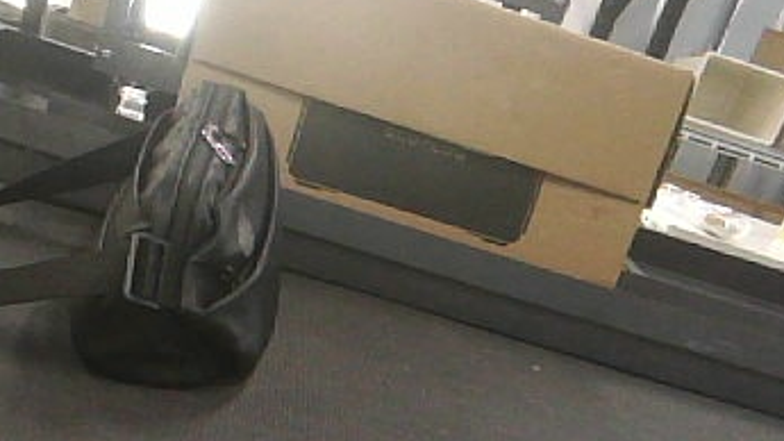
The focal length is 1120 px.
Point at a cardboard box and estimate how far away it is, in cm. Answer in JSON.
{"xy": [444, 112], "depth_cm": 103.6}
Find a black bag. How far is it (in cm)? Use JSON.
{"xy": [176, 292], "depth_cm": 70.5}
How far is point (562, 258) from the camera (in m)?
1.09
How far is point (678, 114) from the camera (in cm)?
104.2
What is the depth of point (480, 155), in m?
1.05
